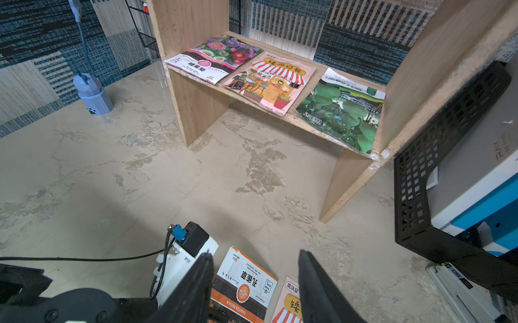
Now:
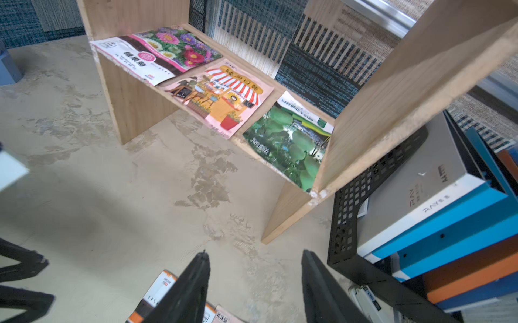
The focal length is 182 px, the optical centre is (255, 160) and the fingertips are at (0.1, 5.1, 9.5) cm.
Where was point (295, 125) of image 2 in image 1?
[344, 96]
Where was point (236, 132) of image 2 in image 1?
[288, 110]
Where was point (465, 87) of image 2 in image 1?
out of view
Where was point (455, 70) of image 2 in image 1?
out of view
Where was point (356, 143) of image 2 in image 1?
[417, 94]
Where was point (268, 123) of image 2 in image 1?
[317, 98]
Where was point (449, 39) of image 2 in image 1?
out of view
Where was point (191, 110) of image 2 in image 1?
[246, 98]
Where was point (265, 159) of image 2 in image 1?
[319, 130]
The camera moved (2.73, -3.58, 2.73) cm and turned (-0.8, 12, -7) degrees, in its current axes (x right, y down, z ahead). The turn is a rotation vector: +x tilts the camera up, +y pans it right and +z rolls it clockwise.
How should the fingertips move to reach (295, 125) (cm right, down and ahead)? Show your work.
Match in image 1: (344, 96)
Lens distortion: small, but non-square pixels can throw off triangulation
Estimated depth: about 31.5 cm
Right of the camera: about 6.9 cm
Down from the camera: about -5.5 cm
Offset = (right, down, depth) - fingertips = (6.9, -5.5, 31.5) - (0.1, 5.1, 9.5) = (6.8, -10.6, 22.0) cm
Between the fingers? no
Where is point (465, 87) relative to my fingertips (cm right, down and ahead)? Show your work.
Match in image 1: out of view, so can't triangulate
Estimated depth: about 12.9 cm
Right of the camera: about 14.9 cm
Down from the camera: about -4.8 cm
Offset = (right, down, depth) - fingertips = (14.9, -4.8, 12.9) - (0.1, 5.1, 9.5) = (14.8, -9.9, 3.4) cm
Between the fingers? no
